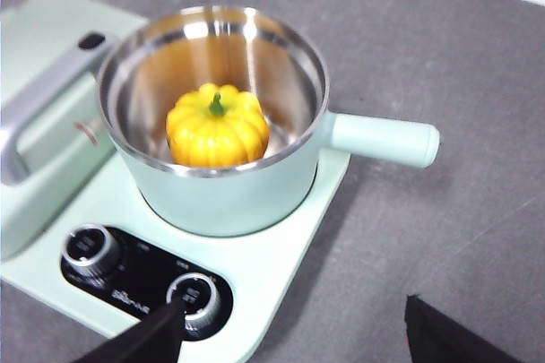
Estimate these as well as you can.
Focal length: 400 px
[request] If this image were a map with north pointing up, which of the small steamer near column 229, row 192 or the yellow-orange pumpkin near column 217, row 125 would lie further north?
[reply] the yellow-orange pumpkin
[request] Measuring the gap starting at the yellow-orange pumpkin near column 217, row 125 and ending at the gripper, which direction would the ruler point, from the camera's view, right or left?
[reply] right
